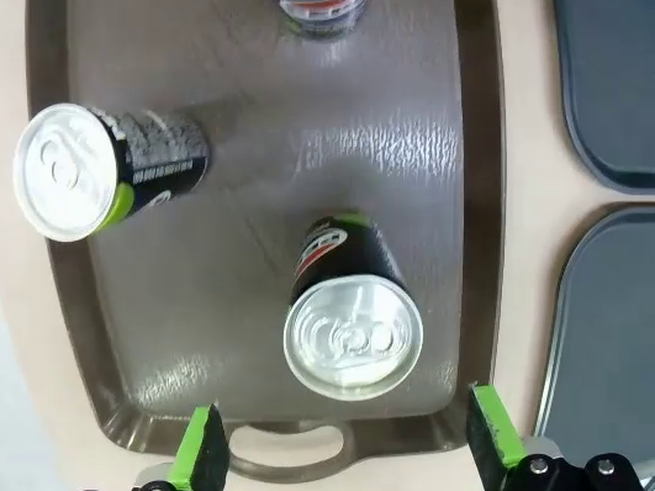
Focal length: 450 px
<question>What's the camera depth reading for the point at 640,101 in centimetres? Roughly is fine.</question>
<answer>As far as I can tell, the point at 640,101 is 24 centimeters from the camera.</answer>
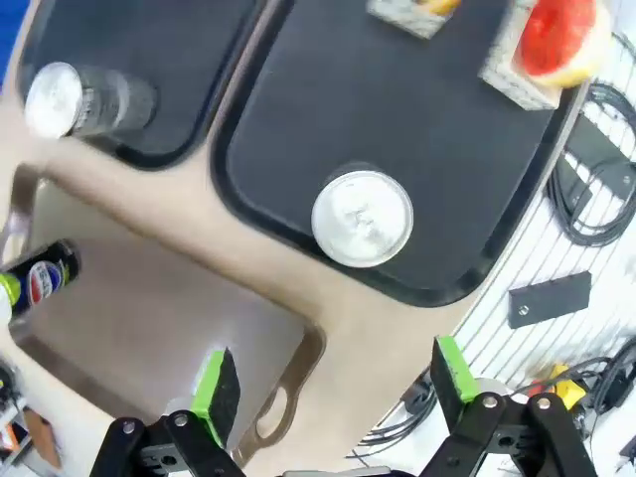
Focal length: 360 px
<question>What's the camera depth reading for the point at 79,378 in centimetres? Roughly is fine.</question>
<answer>As far as I can tell, the point at 79,378 is 39 centimeters from the camera.</answer>
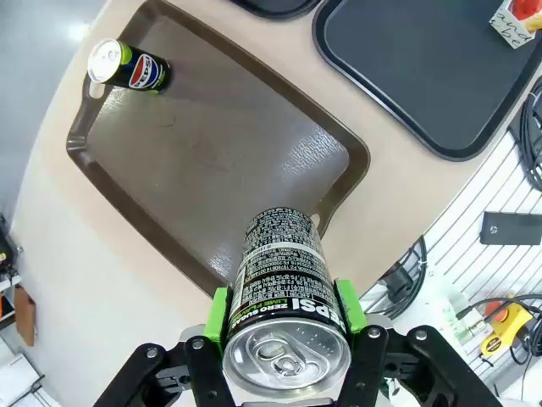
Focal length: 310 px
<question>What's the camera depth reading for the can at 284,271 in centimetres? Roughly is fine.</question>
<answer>As far as I can tell, the can at 284,271 is 12 centimeters from the camera.</answer>
